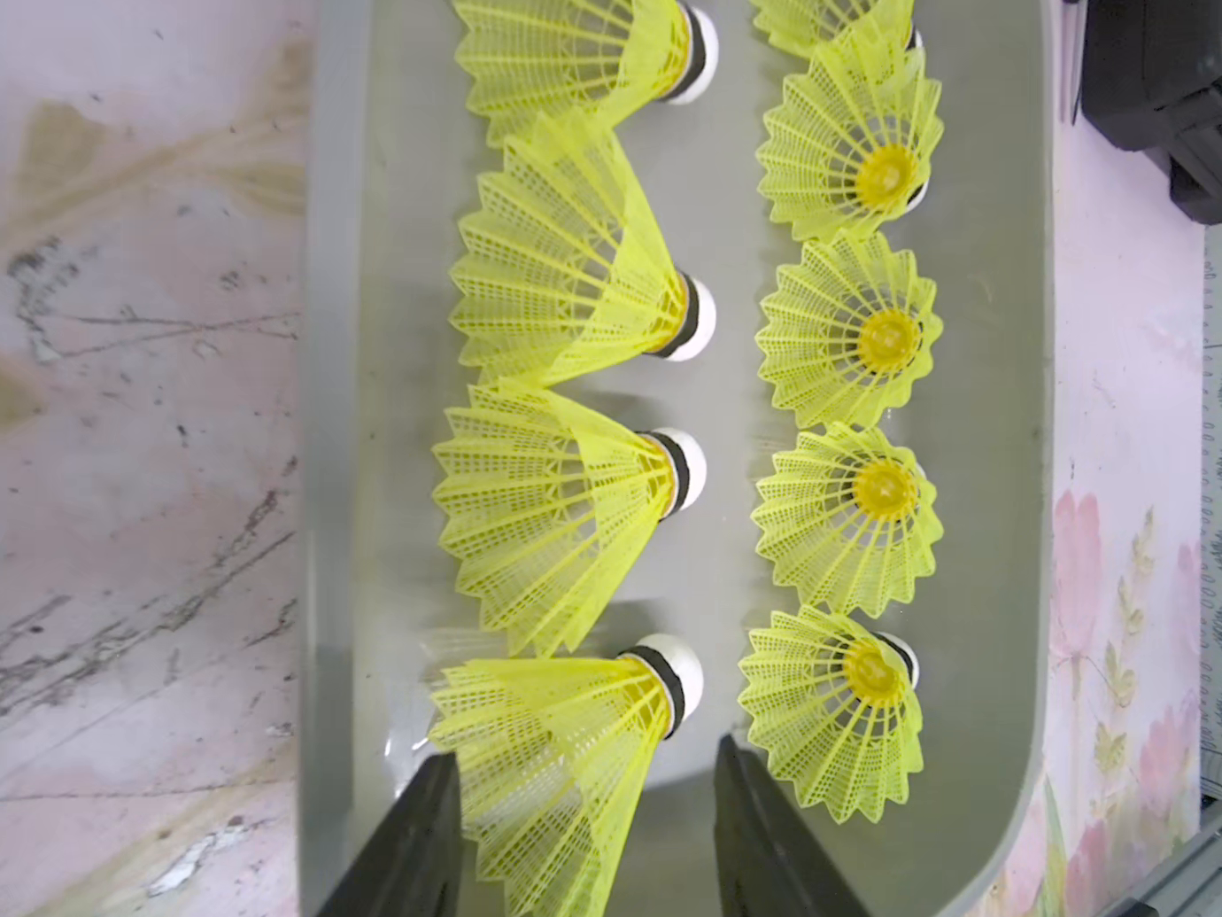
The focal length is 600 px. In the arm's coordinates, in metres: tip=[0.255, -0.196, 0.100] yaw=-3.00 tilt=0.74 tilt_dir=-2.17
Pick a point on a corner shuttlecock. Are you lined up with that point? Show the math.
Corner shuttlecock: at (542, 718)
Spot straight below the gripper: (449, 674)
Gap right in the picture ≈ 0.016 m
Gap up in the picture ≈ -0.007 m
Picture right, in the arm's axes = (cos(yaw), sin(yaw)) = (cos(-3.00), sin(-3.00)) = (-0.990, -0.141)
Picture up, in the arm's axes = (-sin(yaw), cos(yaw)) = (0.141, -0.990)
Move = gap right * picture right + gap up * picture up = 0.016 * (-0.990, -0.141) + (-0.007) * (0.141, -0.990) = (-0.017, 0.005) m
New position = tip + move = (0.255, -0.196) + (-0.017, 0.005) = (0.238, -0.191) m
Distance to move = sqrt((-0.017)^2 + 0.005^2) = 0.018 m
Lined up (within 0.02 m)? 0.018 < 0.02, so yes
